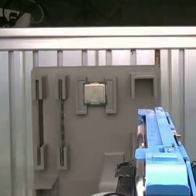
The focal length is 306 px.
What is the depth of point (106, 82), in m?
0.483
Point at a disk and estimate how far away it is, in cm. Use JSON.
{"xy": [156, 140], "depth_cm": 16.2}
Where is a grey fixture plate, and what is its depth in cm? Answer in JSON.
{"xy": [96, 120], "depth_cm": 48.9}
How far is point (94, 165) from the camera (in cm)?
49.2
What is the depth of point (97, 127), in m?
0.489
